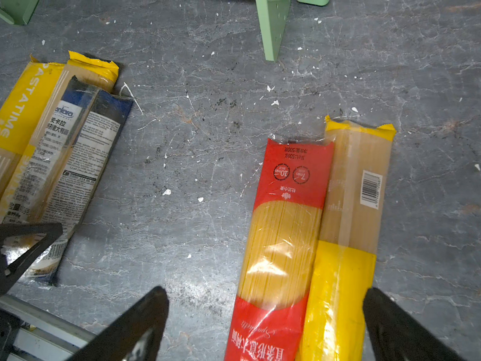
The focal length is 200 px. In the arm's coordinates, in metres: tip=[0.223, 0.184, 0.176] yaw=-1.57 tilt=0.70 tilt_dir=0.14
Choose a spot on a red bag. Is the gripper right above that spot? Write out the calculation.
Red bag: at (284, 238)
Going straight down, the gripper lands at: (283, 258)
Gap right in the image: about 0.001 m
Gap up in the image: about 0.020 m
Image right, in the arm's axes = (cos(yaw), sin(yaw)) = (cos(-1.57), sin(-1.57)) = (0.001, -1.000)
Image up, in the arm's axes = (-sin(yaw), cos(yaw)) = (1.000, 0.001)
Move = gap right * image right + gap up * image up = 0.001 * (0.001, -1.000) + 0.020 * (1.000, 0.001) = (0.020, -0.001) m
Target = tip + move = (0.223, 0.184) + (0.020, -0.001) = (0.243, 0.183) m
Length of the move = sqrt(0.020^2 + (-0.001)^2) = 0.02002 m
Lined up (within 0.02 m)? 0.02002 >= 0.02, so no
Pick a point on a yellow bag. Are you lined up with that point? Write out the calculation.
Yellow bag: at (346, 250)
Going straight down, the gripper lands at: (283, 258)
Gap right in the image: about 0.067 m
Gap up in the image: about 0.010 m
Image right, in the arm's axes = (cos(yaw), sin(yaw)) = (cos(-1.57), sin(-1.57)) = (0.001, -1.000)
Image up, in the arm's axes = (-sin(yaw), cos(yaw)) = (1.000, 0.001)
Move = gap right * image right + gap up * image up = 0.067 * (0.001, -1.000) + 0.010 * (1.000, 0.001) = (0.010, -0.067) m
Target = tip + move = (0.223, 0.184) + (0.010, -0.067) = (0.233, 0.117) m
Length of the move = sqrt(0.010^2 + (-0.067)^2) = 0.068 m
Lined up (within 0.02 m)? 0.068 >= 0.02, so no
